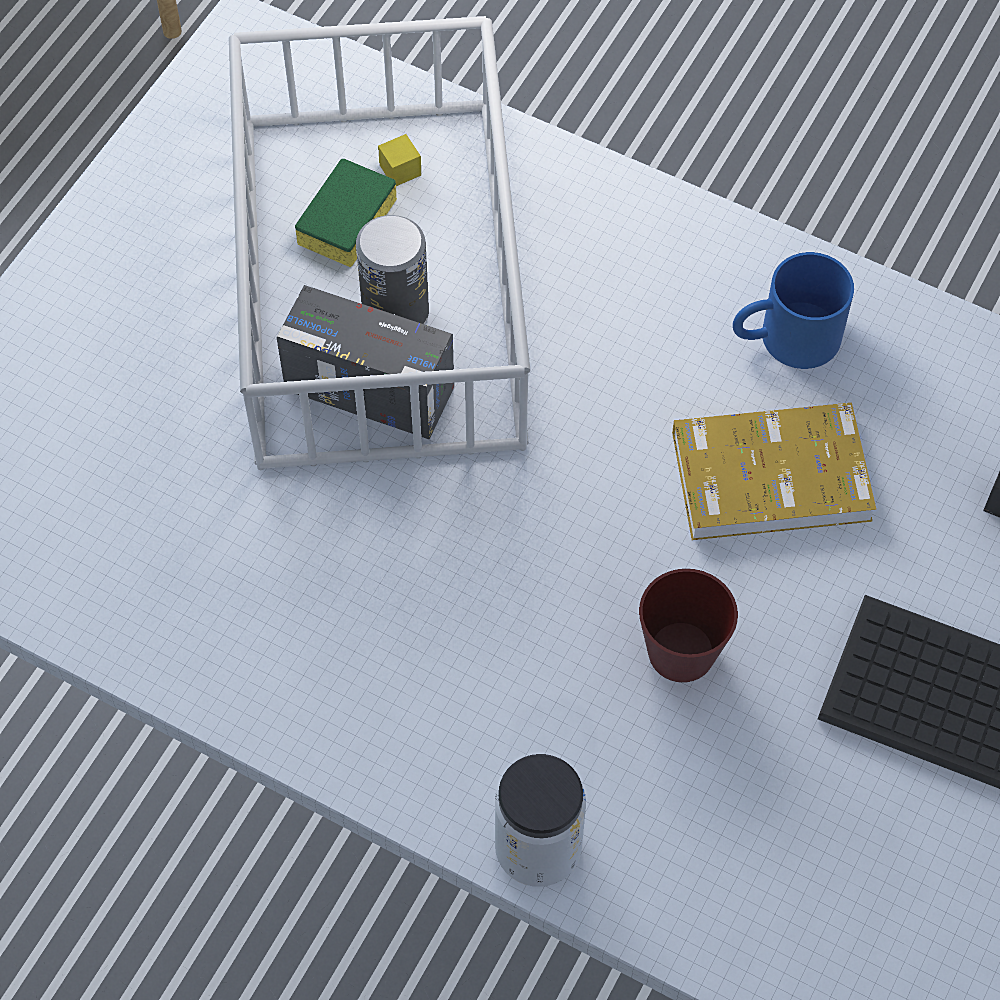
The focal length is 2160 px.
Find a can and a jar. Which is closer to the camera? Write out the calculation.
Can: at (393, 267), depth ≈ 202.1 cm
Jar: at (539, 820), depth ≈ 174.6 cm
Depths: 174.6 < 202.1
Closer to the camera: jar
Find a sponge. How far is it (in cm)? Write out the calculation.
Location: (344, 210)
Edge pixels: (318, 253), (373, 171)
Span in the image = sqrt((373 - 318)^2 + (253 - 171)^2) = 99 px
Real span ≈ 10.4 cm
Distance = focal length * real span / span in the image = 2160 * 10.4 / 99 = 226.9 cm
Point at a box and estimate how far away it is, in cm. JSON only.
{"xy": [365, 350], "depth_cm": 200.7}
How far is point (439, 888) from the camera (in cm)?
259.8
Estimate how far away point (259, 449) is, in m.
2.021
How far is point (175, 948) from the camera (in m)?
2.562
